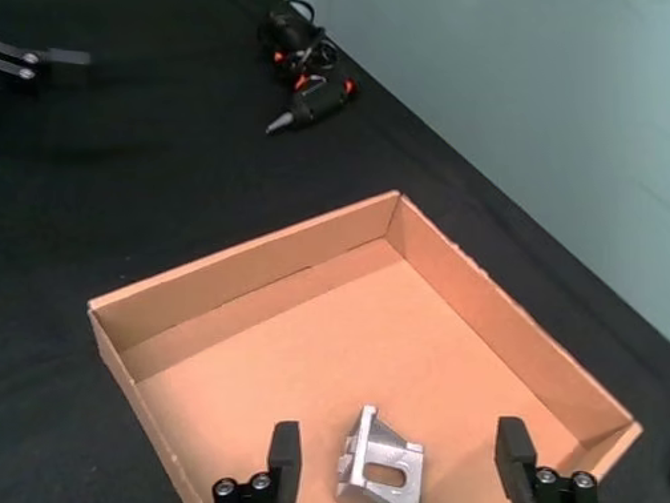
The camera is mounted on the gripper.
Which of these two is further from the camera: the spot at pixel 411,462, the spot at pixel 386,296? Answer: spot at pixel 386,296
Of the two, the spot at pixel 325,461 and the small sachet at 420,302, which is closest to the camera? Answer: Can't see any small sachet
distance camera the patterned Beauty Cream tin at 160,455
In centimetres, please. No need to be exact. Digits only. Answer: No patterned Beauty Cream tin in view
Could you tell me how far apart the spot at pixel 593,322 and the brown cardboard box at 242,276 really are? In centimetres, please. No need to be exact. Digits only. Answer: 25
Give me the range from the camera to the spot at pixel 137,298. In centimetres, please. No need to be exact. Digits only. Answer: 26
